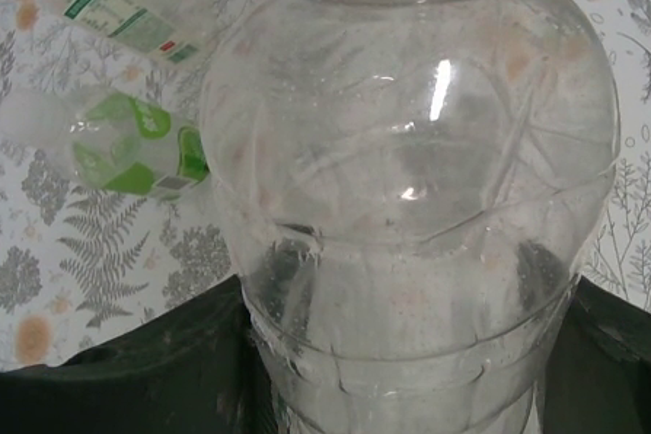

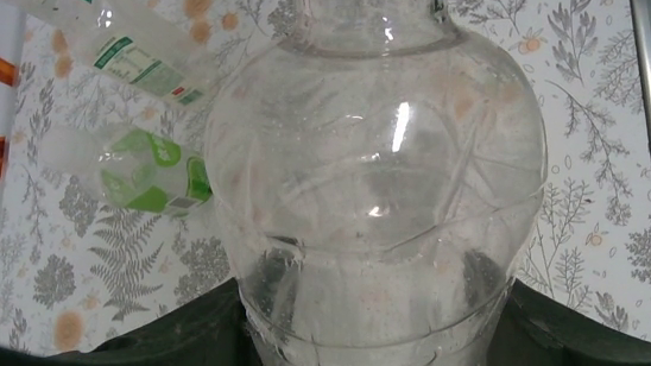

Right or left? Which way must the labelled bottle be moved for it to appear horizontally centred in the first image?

right

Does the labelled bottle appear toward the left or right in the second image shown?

left

